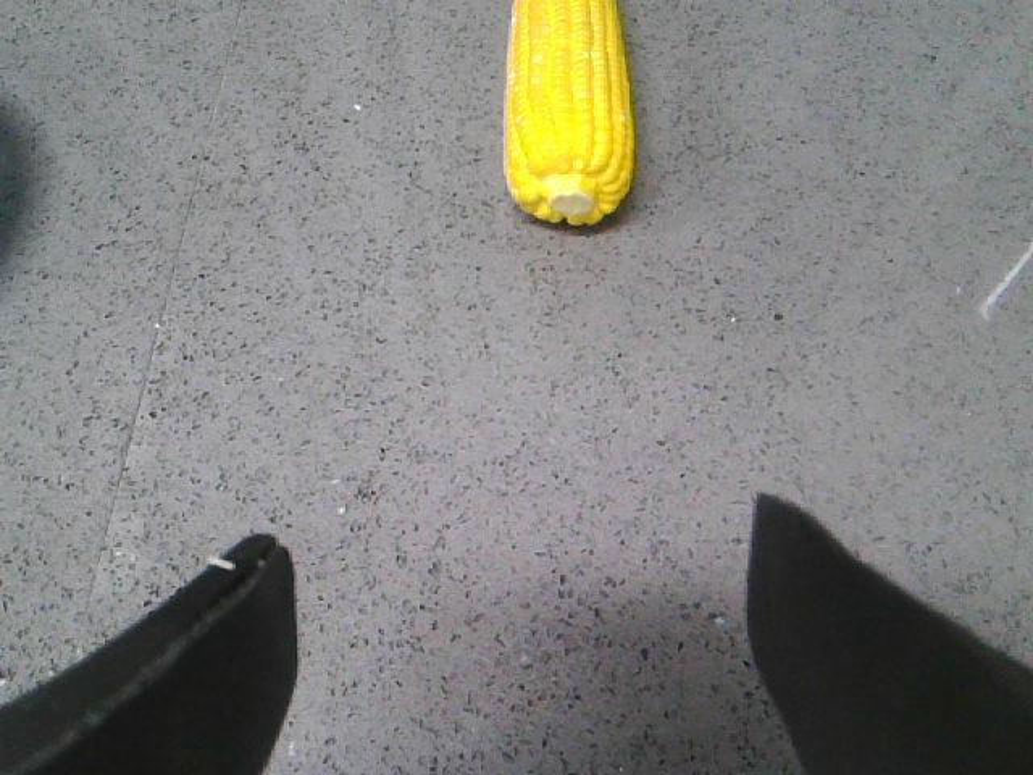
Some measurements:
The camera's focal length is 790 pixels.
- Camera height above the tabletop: 0.258 meters
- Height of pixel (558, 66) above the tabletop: 0.045 meters
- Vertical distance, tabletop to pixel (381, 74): 0.000 meters
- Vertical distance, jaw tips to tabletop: 0.141 meters
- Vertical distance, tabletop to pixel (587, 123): 0.044 meters
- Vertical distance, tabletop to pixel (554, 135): 0.042 meters
